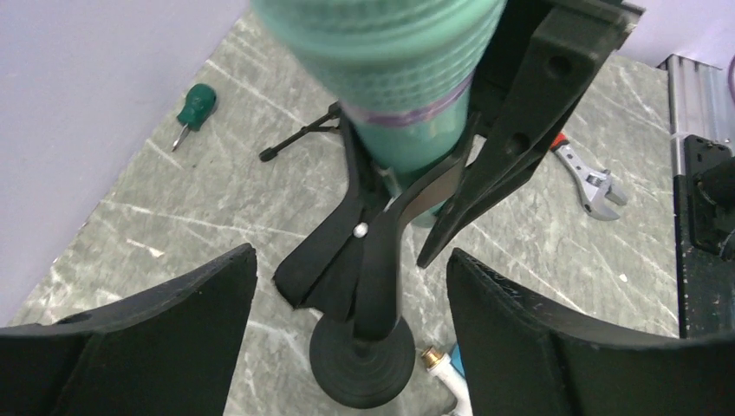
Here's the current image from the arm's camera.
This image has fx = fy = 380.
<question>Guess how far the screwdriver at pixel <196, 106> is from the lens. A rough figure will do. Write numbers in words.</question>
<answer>Forty-seven centimetres.</answer>
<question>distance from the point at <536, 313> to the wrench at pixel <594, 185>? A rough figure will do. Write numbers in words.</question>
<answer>Fifty-two centimetres.</answer>
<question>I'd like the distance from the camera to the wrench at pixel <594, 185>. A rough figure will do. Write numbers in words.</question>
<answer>Fifty-two centimetres.</answer>
